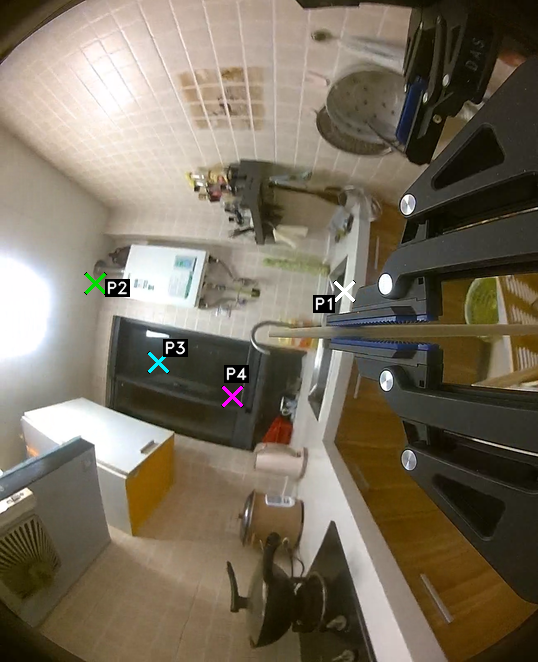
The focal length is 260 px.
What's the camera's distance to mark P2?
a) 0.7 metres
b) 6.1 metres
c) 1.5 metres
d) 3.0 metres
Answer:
c) 1.5 metres
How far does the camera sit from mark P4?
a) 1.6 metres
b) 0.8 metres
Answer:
a) 1.6 metres
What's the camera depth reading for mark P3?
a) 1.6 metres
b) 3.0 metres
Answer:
a) 1.6 metres
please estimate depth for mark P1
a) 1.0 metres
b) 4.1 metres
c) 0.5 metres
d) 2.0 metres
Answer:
a) 1.0 metres
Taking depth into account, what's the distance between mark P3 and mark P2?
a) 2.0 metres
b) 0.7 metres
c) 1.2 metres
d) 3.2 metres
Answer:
b) 0.7 metres
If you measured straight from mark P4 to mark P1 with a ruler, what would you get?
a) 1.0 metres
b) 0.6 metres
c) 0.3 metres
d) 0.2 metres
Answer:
a) 1.0 metres
